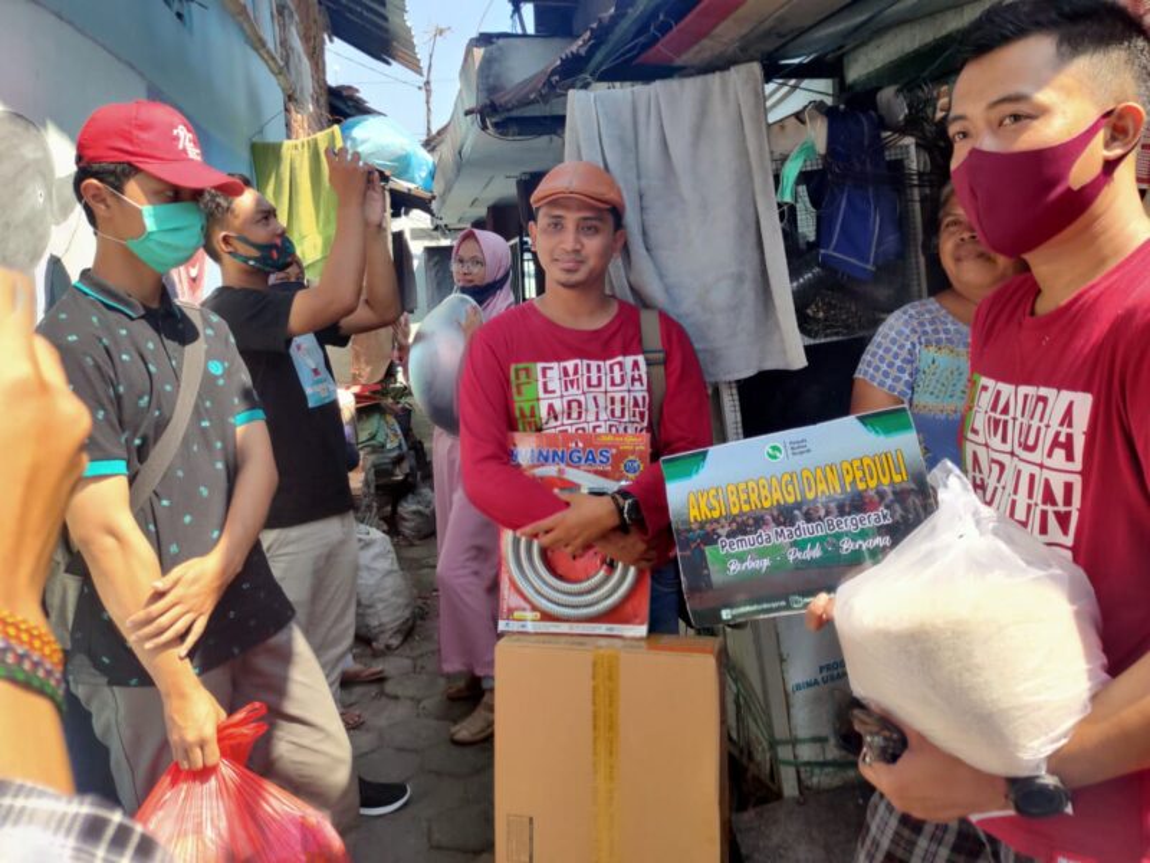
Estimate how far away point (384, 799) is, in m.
2.941
